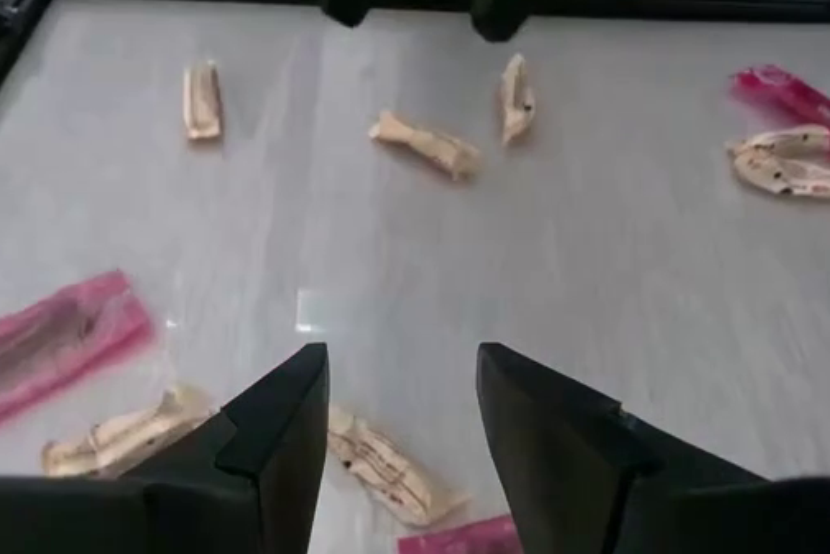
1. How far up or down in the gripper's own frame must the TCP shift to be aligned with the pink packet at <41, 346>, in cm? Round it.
Move the gripper 7cm down.
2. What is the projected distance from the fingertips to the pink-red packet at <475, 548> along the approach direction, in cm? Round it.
9cm in the pointing direction.
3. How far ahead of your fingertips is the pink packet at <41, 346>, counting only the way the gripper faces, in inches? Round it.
Looks like 6in.
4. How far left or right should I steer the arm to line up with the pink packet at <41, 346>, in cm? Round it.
Approximately 18cm left.
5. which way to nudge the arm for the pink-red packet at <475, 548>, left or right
The answer is right.
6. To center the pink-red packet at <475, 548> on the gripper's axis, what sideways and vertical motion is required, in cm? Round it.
The gripper should go 4cm right and 14cm down.
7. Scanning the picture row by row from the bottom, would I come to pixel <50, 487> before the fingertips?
Yes.
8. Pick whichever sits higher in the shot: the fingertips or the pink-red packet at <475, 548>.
In the shot, the fingertips appear higher than the pink-red packet at <475, 548>.
